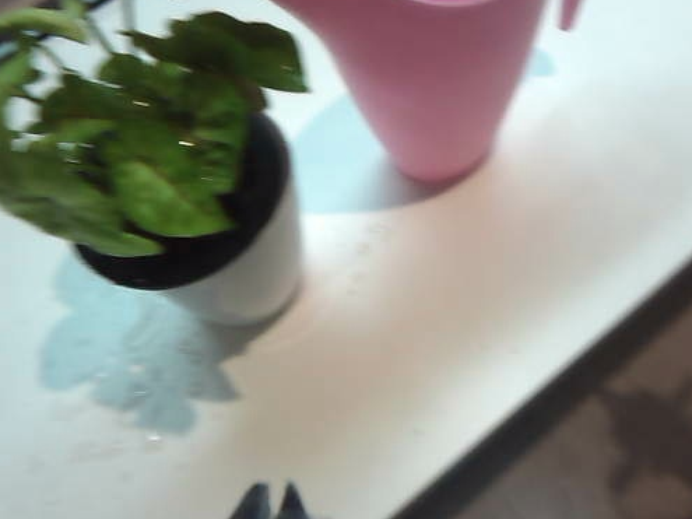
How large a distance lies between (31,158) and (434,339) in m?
0.295

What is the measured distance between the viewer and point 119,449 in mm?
432

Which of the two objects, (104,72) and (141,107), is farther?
(104,72)

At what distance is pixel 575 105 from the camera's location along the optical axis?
0.521 meters

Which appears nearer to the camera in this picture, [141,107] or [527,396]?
[141,107]

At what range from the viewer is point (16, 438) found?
44.6 centimetres

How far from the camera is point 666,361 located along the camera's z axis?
941 mm

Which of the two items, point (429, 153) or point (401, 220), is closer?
point (429, 153)

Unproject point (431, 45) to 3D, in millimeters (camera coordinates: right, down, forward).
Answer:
(43, -108, 320)

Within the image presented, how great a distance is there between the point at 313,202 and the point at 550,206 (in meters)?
0.181

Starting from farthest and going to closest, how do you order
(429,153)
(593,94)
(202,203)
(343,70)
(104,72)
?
1. (593,94)
2. (429,153)
3. (343,70)
4. (104,72)
5. (202,203)

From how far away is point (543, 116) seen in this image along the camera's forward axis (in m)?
0.520

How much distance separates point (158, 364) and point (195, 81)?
0.785 feet

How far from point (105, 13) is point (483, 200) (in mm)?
448

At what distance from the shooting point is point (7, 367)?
474mm

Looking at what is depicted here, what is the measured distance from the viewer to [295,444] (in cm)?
41.8

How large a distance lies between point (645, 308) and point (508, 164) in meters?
0.147

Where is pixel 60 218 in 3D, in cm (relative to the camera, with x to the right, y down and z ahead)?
(-11.1, -1.6, 24.6)

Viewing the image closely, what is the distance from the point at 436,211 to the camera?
48.9 cm

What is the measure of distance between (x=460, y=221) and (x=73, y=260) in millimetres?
311

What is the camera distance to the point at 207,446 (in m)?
0.425

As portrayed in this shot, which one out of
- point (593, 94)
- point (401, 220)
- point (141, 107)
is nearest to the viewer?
point (141, 107)

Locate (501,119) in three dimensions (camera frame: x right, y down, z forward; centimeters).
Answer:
(10.9, -9.8, 44.7)
